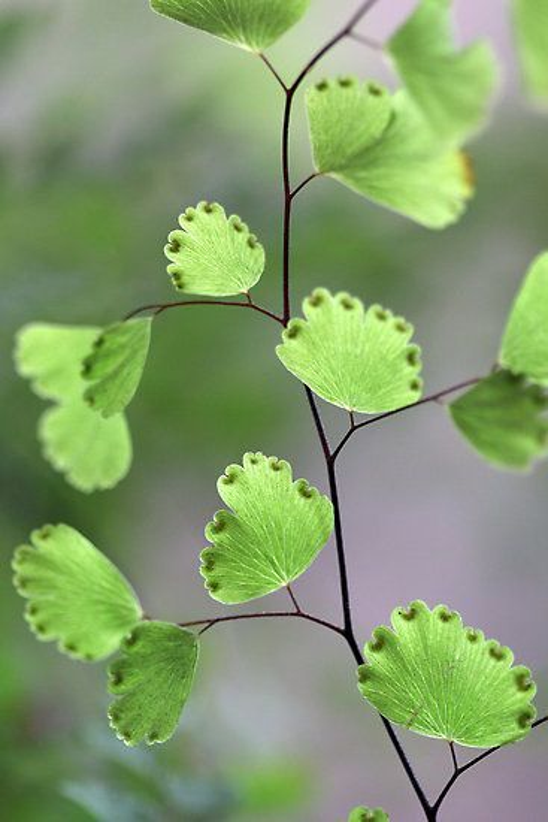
Q1. Whats the length of the small green leaflet seen at (447,679)
Measure in cm. Just the number.
A1. 1.4

Q2. For the log: distance between the small green leaflet seen at (447,679) and the curved stem seen at (262,616)? Measure in cm. Just the number.
A2. 1.5

